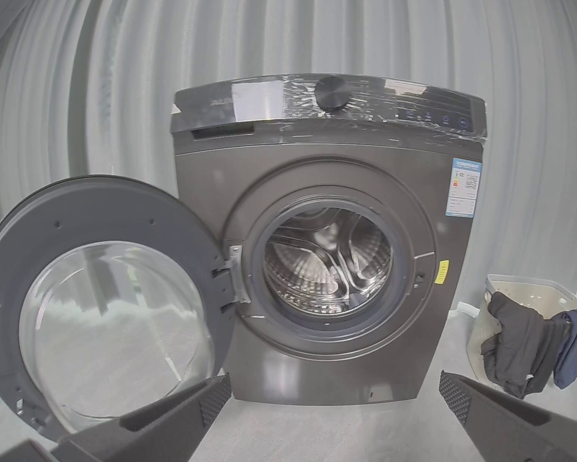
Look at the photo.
camera to the point at column 182, row 284 distance pls
Round it. Answer in a sentence. -> Along the camera's viewing axis, the point at column 182, row 284 is 35 cm out.
What distance is the point at column 355, row 194 from the camera at? Round it. Answer in a sentence. -> The point at column 355, row 194 appears at a camera distance of 39 cm.
The point at column 251, row 65: more than 150 cm from the lens or not? -> no
Depth comparison between the point at column 205, row 313 and the point at column 476, row 279: which is farther? Answer in a sentence. -> From the camera's viewpoint, the farther of the point at column 205, row 313 and the point at column 476, row 279 is the point at column 476, row 279.
